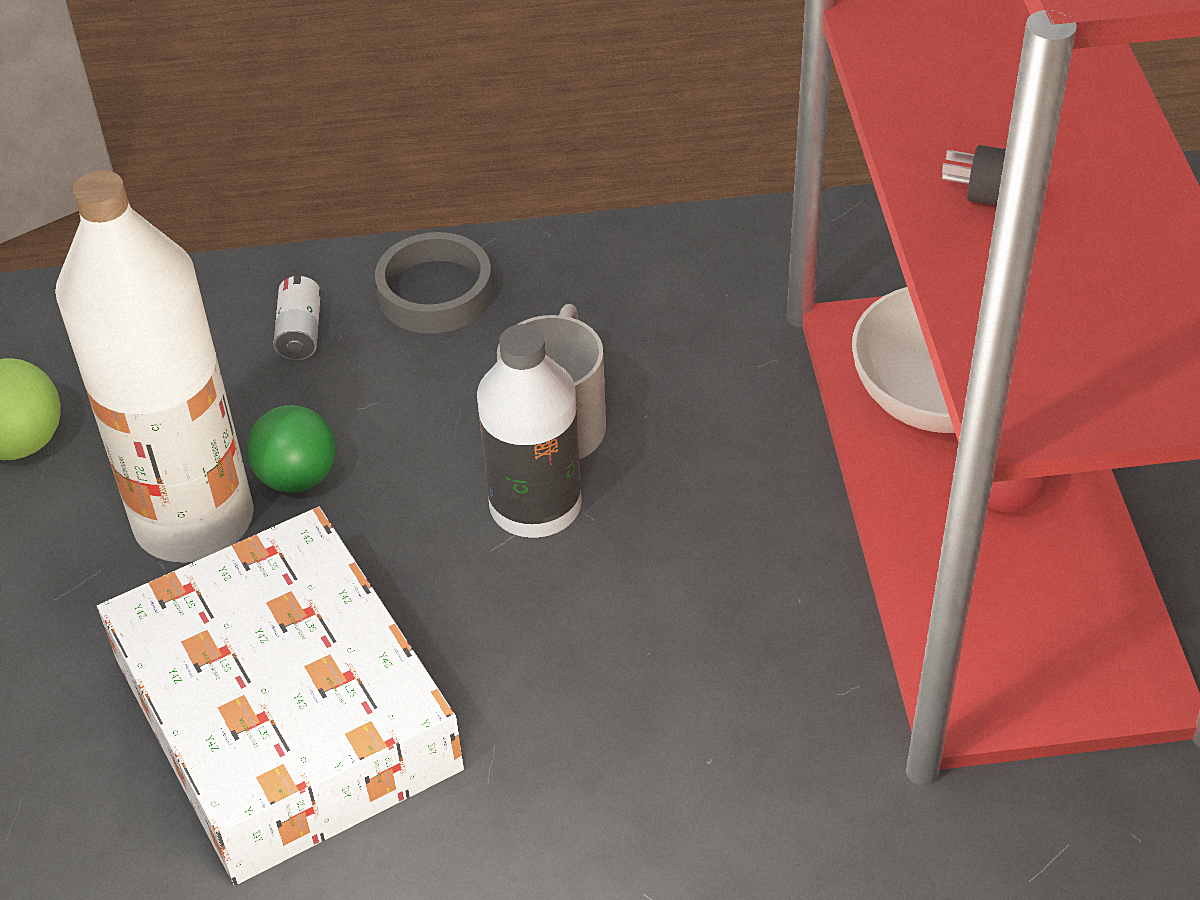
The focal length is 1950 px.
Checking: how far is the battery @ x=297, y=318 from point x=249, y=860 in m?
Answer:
roughly 0.46 m
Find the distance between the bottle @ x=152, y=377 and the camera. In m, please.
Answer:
roughly 1.25 m
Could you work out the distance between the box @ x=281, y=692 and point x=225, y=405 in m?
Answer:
roughly 0.21 m
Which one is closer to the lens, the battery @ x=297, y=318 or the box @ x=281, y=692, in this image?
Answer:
the box
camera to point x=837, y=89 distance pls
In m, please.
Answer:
roughly 3.23 m
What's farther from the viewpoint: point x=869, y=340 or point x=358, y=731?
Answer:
point x=869, y=340
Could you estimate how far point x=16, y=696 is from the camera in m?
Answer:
roughly 1.31 m
